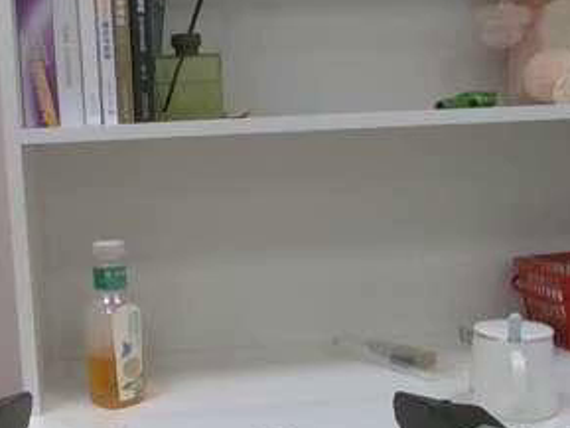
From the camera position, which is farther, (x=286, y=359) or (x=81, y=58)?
(x=286, y=359)

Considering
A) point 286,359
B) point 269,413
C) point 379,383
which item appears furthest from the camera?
point 286,359

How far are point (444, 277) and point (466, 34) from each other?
0.378 meters

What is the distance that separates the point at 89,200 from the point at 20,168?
0.263m

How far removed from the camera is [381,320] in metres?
1.260

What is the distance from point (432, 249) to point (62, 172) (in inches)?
23.22

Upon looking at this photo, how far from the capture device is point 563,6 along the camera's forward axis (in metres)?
1.161

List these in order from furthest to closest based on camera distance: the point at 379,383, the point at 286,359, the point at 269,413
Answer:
the point at 286,359, the point at 379,383, the point at 269,413

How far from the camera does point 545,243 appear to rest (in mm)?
1313

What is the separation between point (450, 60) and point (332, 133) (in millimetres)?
217

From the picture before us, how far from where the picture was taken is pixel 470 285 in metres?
1.289

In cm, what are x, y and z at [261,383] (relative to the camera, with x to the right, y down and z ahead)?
(-3.3, 22.8, 104.6)

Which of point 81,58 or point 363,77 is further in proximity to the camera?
point 363,77

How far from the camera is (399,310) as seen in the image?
1.266 metres

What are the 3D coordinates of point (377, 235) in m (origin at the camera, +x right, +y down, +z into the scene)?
(0.141, 0.035, 1.245)

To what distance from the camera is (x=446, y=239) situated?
4.175 ft

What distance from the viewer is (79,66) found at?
3.075ft

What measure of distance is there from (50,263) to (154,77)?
0.343 meters

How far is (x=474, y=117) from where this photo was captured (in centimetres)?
99.7

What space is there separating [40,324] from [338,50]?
599mm

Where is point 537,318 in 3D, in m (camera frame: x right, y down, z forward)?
(0.375, 0.159, 1.229)

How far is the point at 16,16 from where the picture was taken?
0.913 m
